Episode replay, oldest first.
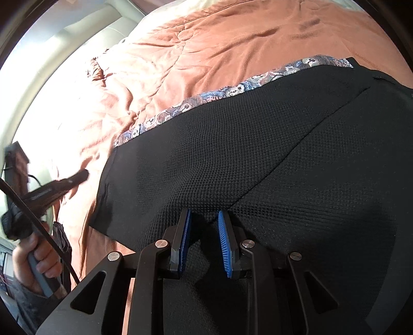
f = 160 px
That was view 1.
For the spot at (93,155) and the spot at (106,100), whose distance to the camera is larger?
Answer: The spot at (106,100)
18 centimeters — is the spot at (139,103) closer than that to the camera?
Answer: No
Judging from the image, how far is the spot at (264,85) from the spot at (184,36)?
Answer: Approx. 49.8 centimeters
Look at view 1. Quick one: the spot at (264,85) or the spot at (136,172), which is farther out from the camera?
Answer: The spot at (136,172)
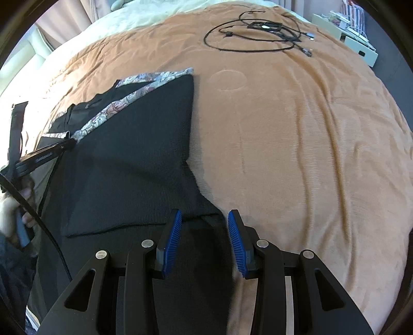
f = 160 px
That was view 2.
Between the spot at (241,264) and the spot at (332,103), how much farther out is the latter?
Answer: Approx. 7.0 centimeters
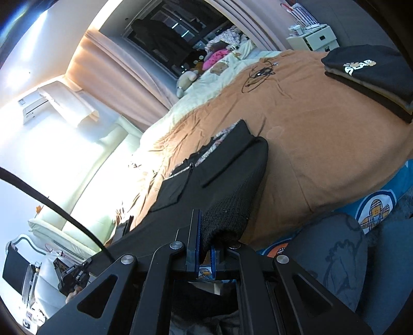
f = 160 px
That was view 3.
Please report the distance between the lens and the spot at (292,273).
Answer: Approx. 5.7 centimeters
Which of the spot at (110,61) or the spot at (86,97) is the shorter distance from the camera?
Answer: The spot at (110,61)
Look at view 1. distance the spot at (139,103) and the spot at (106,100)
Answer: Approx. 15.3 centimeters
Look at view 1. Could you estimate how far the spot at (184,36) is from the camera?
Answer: Approx. 43.9 centimeters
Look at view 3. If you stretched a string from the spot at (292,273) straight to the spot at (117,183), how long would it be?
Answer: Approx. 153.4 centimeters
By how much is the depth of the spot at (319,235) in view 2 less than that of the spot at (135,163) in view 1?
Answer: 14.2 centimeters
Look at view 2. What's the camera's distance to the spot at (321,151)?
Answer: Approx. 13.1 centimeters
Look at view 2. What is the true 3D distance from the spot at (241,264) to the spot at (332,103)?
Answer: Approx. 20.8 centimeters
